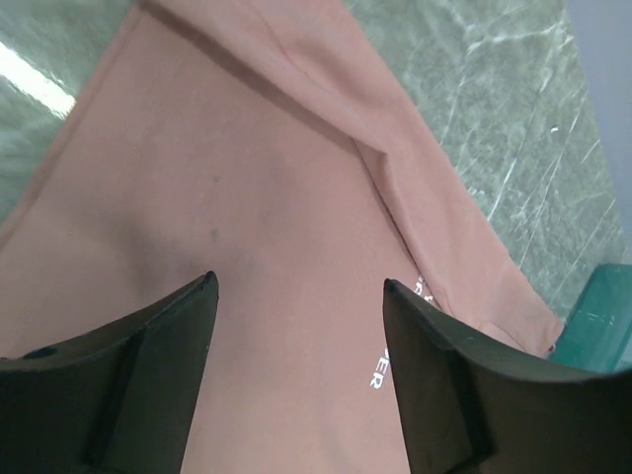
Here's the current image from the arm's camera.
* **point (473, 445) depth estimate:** 0.07 m.
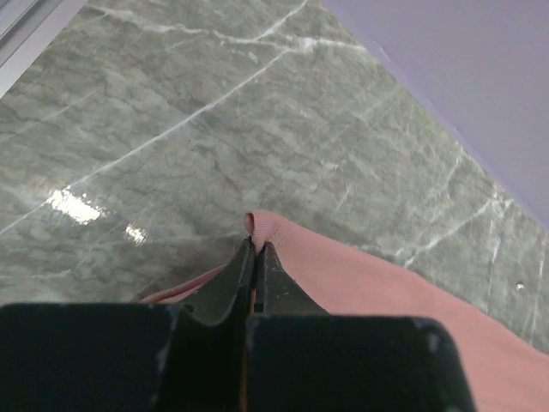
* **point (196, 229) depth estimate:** 0.23 m.
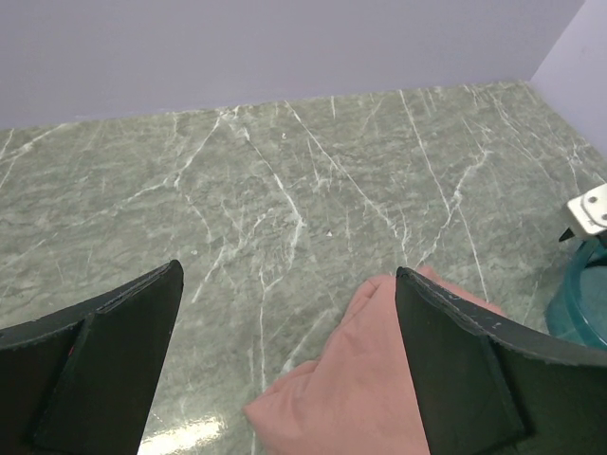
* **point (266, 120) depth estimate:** 0.62 m.
